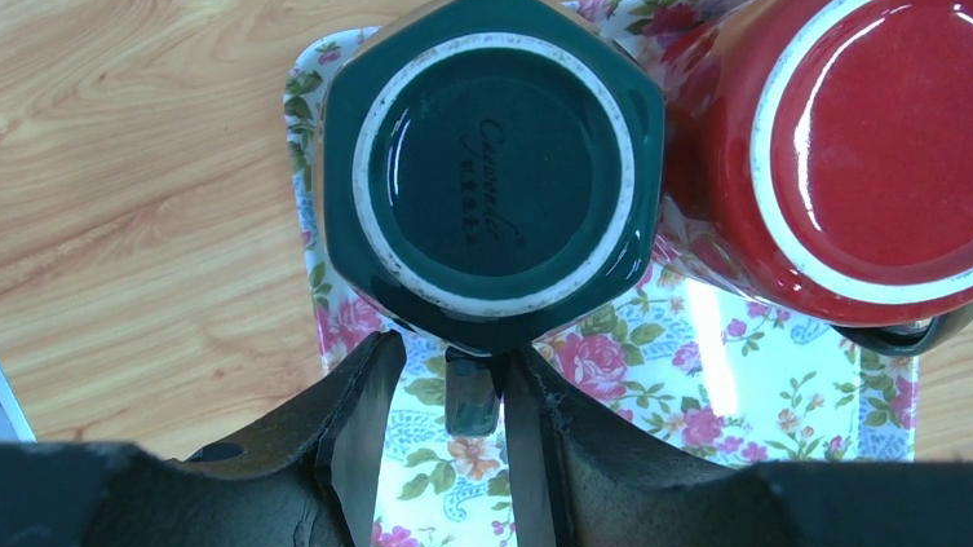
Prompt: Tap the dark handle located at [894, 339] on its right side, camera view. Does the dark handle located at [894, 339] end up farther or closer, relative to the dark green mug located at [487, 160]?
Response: closer

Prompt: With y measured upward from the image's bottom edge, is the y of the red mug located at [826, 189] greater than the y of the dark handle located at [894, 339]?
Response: yes

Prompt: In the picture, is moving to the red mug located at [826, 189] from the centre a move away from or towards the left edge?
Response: away from

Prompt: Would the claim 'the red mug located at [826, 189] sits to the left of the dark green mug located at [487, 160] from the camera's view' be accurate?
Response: no

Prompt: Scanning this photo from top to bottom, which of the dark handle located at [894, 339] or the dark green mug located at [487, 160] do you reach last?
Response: the dark handle

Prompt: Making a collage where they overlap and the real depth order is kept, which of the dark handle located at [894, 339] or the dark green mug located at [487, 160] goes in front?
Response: the dark green mug

